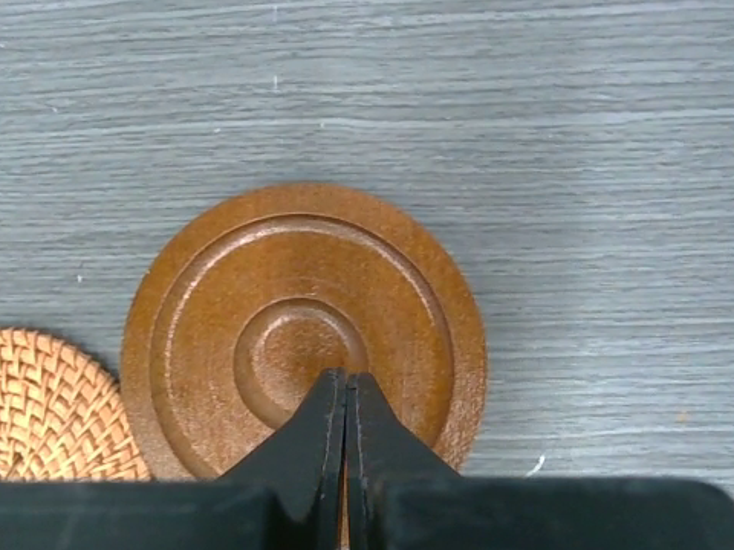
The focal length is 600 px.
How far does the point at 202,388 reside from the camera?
0.18 m

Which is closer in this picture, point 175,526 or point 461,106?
point 175,526

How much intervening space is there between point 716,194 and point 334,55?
124 millimetres

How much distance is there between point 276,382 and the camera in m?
0.18

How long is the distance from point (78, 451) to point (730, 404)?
20.0cm

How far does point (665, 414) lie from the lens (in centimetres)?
17.9

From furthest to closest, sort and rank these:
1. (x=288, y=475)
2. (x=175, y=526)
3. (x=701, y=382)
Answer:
(x=701, y=382), (x=288, y=475), (x=175, y=526)

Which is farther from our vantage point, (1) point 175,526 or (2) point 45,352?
(2) point 45,352

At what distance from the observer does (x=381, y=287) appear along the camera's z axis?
0.18 metres

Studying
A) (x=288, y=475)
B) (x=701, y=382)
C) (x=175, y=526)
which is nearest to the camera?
(x=175, y=526)

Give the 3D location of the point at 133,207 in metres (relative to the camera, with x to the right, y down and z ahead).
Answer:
(-0.075, -0.022, 0.193)

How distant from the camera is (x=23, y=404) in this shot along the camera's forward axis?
18.5cm

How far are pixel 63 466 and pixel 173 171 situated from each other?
100 millimetres

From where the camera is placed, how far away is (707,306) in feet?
0.59

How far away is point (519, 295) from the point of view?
184 millimetres

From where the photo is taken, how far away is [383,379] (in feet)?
0.58

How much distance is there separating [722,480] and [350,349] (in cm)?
11.8

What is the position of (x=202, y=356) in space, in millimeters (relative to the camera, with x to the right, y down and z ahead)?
(-50, 25, 179)

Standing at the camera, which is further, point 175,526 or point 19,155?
point 19,155

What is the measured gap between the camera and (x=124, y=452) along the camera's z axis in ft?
0.60

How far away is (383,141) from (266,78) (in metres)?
0.04

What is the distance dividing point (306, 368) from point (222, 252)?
0.04 m

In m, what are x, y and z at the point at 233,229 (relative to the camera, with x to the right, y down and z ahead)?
(-0.040, -0.013, 0.179)
